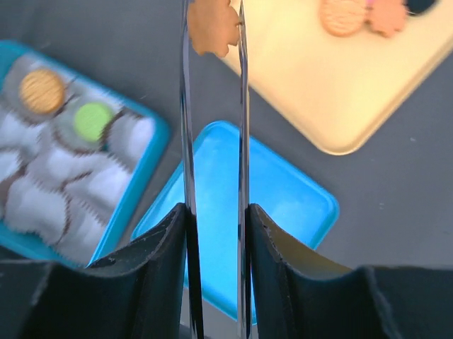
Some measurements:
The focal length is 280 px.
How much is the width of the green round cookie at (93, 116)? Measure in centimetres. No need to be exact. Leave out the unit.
4

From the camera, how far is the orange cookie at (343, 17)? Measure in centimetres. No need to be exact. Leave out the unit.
31

